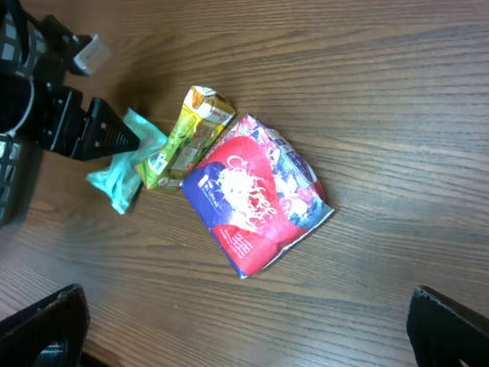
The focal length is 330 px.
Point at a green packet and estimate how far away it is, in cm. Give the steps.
Position in the image: (206, 115)
Edges: (152, 188), (218, 93)
Span in pixels = √((218 - 152)² + (188 - 93)²) = 116 px
Actual span ≈ 13.8 cm
Depth = focal length × actual span / span in pixels = 330 × 13.8 / 116 = 39.3 cm
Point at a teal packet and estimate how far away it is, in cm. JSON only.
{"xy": [116, 179], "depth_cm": 45.1}
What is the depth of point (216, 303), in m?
0.412
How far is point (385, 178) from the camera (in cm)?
33.7
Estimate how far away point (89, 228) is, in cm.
51.7
